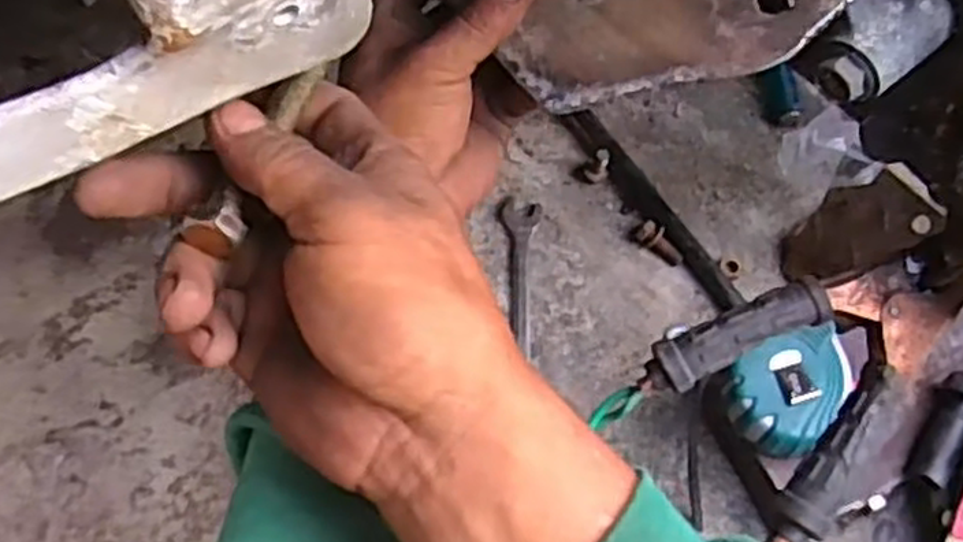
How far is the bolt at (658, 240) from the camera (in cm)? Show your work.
Opposite edges: (631, 228), (682, 262)
Real span ≈ 5.1 cm
Apparent span = √((682 - 631)² + (262 - 228)²) = 61 px
Focal length ≈ 940 px
Distance = focal length · real span / apparent span = 940 · 5.1 / 61 = 78.6 cm
